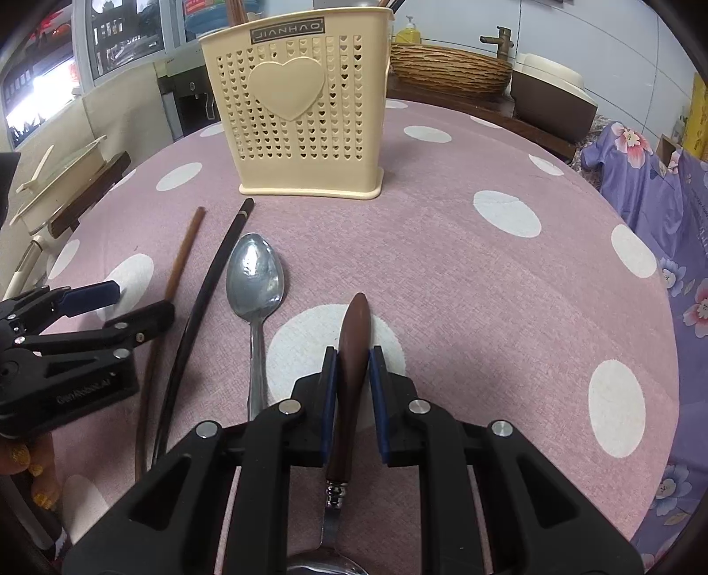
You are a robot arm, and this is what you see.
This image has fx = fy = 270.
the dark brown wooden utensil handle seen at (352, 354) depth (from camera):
12.2 cm
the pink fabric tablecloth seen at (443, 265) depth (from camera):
17.2 cm
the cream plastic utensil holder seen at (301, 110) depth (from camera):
16.5 cm
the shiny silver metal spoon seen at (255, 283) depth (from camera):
14.7 cm
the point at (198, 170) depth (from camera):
28.7 cm
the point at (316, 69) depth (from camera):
13.7 cm
